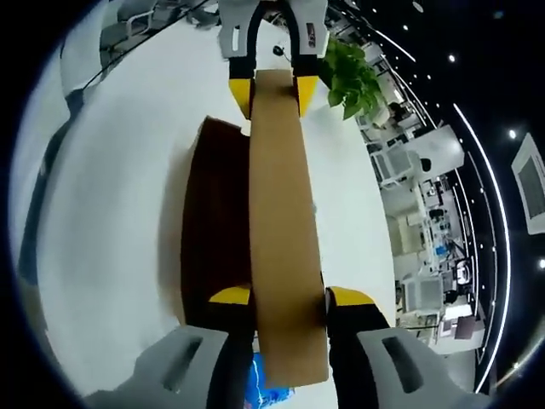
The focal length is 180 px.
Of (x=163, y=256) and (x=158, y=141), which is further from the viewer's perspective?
(x=158, y=141)

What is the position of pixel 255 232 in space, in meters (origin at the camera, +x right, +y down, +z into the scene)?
(-0.016, 0.014, 0.101)

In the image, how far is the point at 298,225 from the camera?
104 mm

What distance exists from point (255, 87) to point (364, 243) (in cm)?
59.0

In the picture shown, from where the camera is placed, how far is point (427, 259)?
1864mm

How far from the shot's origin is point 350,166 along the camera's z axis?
2.259 ft

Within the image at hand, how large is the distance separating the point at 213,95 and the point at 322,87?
1.308ft

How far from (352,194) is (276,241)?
1.921 ft

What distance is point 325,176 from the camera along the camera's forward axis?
0.535 metres

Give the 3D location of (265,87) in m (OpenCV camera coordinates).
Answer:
(-0.020, -0.123, 0.153)

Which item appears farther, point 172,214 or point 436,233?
point 436,233

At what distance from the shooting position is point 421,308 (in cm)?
133.1

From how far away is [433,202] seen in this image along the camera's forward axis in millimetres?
3588

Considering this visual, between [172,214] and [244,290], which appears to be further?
[172,214]

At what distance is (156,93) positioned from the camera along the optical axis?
251 mm

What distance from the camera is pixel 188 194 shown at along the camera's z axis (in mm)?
183
